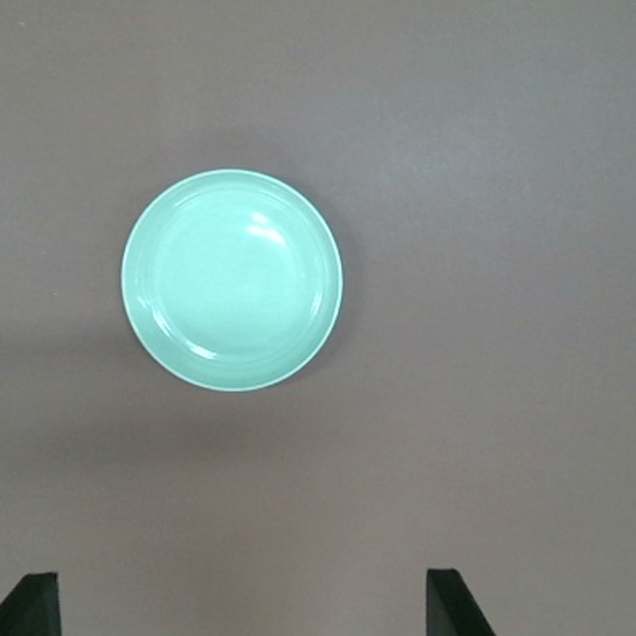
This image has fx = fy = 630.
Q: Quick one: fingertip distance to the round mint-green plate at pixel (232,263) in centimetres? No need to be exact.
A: 44
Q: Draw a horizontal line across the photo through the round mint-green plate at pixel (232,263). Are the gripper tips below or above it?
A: below
